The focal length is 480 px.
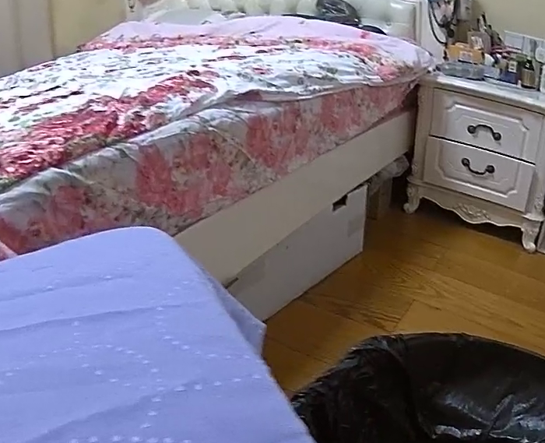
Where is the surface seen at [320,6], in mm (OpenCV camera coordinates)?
(219, -987, 2008)

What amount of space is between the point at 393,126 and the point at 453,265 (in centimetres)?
50.6

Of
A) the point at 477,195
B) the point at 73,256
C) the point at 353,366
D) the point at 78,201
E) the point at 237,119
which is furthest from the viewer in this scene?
the point at 477,195

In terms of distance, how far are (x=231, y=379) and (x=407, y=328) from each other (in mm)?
1096

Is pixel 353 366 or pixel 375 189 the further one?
pixel 375 189

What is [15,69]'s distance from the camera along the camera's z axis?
268.4cm

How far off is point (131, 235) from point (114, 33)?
2.318 meters

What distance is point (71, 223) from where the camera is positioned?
24.72 inches

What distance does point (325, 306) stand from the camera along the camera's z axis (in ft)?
4.298

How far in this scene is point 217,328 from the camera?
24.9 centimetres

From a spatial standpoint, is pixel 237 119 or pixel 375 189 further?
pixel 375 189

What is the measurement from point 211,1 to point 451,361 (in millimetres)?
2451

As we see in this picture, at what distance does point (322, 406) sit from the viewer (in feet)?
0.934

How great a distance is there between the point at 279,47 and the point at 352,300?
85.2cm

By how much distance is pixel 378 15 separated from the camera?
195.1 centimetres

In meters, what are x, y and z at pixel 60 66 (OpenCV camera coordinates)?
(-0.839, -0.682, 1.765)

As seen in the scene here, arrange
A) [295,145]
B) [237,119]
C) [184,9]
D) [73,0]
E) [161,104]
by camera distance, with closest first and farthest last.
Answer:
[161,104]
[237,119]
[295,145]
[184,9]
[73,0]

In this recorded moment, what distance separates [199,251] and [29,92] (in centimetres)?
72.9

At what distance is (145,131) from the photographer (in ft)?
2.416

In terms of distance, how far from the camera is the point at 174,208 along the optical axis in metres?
0.809

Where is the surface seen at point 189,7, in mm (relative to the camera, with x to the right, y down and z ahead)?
(-431, -1219, 2456)

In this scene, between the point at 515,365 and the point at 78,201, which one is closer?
the point at 515,365

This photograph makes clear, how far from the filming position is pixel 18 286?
0.972 feet
